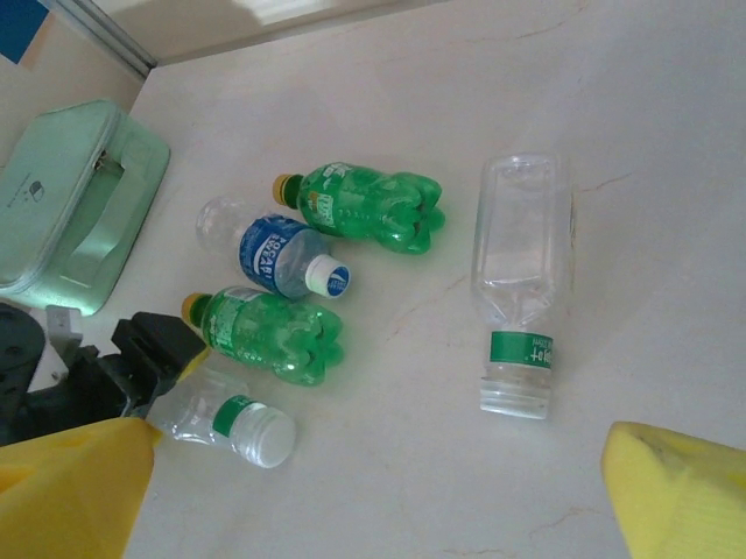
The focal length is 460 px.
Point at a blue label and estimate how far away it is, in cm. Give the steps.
Position in the image: (271, 233)
Edges: (253, 281), (283, 217)
Span in pixels = √((283 − 253)² + (281 − 217)²) = 71 px
Real span ≈ 5.9 cm
Depth = focal length × real span ÷ span in pixels = 460 × 5.9 ÷ 71 = 38.2 cm
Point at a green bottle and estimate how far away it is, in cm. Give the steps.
Position in the image: (345, 200)
Edges: (350, 237), (367, 168)
Span in pixels = √((367 − 350)² + (237 − 168)²) = 71 px
Real span ≈ 5.5 cm
Depth = focal length × real span ÷ span in pixels = 460 × 5.5 ÷ 71 = 35.6 cm
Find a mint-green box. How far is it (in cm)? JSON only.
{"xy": [82, 177], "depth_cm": 50.1}
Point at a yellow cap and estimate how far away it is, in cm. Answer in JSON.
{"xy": [278, 189], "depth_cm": 41.4}
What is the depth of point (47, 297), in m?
0.499
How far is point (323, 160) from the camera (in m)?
0.463
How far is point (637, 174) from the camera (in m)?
0.314
